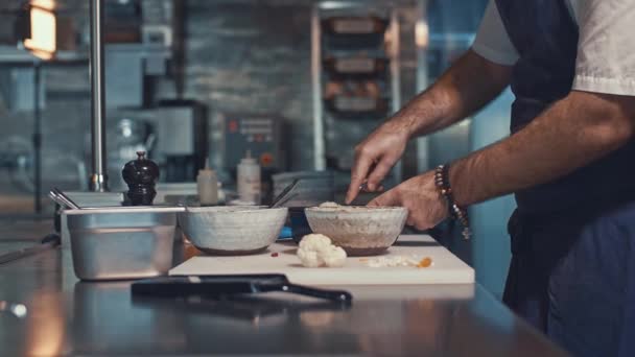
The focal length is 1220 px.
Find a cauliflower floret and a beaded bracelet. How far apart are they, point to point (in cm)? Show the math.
Cauliflower floret: at (320, 252), depth ≈ 164.0 cm
Beaded bracelet: at (450, 198), depth ≈ 191.1 cm
Gap in the image plane ≈ 21.6 cm
Depth gap = 191.1 - 164.0 = 27.1 cm
Straight-line distance = √(gap in the image plane² + depth gap²) = √(21.6² + 27.1²) = 34.7 cm
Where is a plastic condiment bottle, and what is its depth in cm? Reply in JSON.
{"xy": [249, 180], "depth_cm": 331.0}
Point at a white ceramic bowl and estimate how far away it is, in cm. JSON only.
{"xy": [232, 228], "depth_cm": 175.4}
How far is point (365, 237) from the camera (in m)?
1.76
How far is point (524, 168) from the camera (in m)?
1.80
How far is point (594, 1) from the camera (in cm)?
170.2
